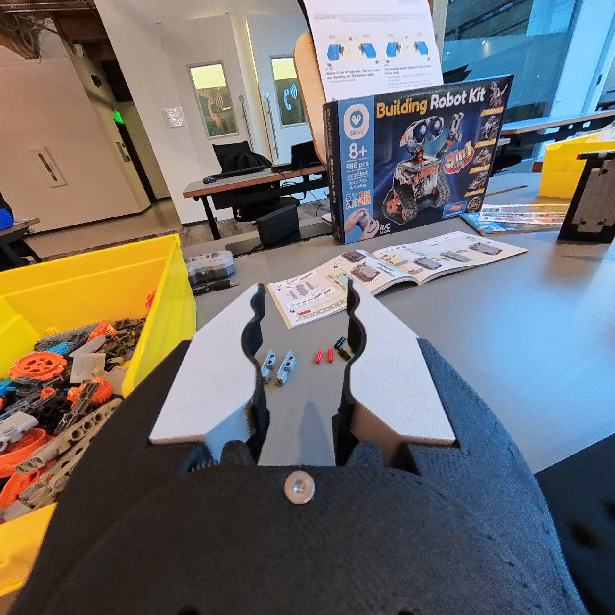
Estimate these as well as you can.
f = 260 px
The spot at (x=518, y=189) appears at a camera distance of 66.4cm.
The camera sees the spot at (x=27, y=563) at a depth of 11.3cm.
The scene depth at the spot at (x=55, y=414) is 19.5cm.
The spot at (x=497, y=104) lies at roughly 44.6cm from the camera.
A string stretched from the spot at (x=195, y=233) to the spot at (x=518, y=189) would measure 398.7cm.
In camera coordinates, the spot at (x=498, y=325) has a depth of 25.3cm.
The camera sees the spot at (x=55, y=316) at a depth of 32.2cm.
The z-distance from the camera to the spot at (x=195, y=233) is 387.1cm.
